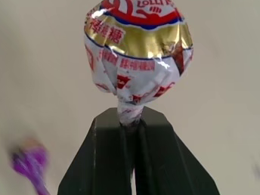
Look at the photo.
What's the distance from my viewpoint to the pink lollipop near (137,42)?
73 mm
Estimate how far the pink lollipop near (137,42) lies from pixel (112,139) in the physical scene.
25 mm
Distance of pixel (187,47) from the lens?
79 mm
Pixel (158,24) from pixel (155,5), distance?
7 mm
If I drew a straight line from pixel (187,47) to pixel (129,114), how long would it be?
23 mm
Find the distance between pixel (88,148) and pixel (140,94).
19 mm
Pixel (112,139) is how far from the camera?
77 mm
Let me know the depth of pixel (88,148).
74 mm
